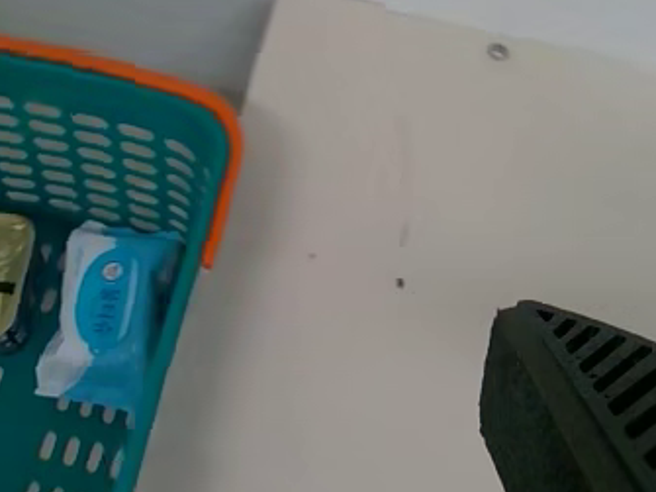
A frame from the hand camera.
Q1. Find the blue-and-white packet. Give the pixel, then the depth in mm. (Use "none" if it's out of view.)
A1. (106, 318), 539 millimeters

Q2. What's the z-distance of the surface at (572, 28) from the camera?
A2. Along the camera's viewing axis, the surface at (572, 28) is 571 millimeters out.

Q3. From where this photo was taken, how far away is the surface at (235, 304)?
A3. The camera depth at the surface at (235, 304) is 463 millimeters.

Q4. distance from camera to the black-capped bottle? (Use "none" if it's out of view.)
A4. none

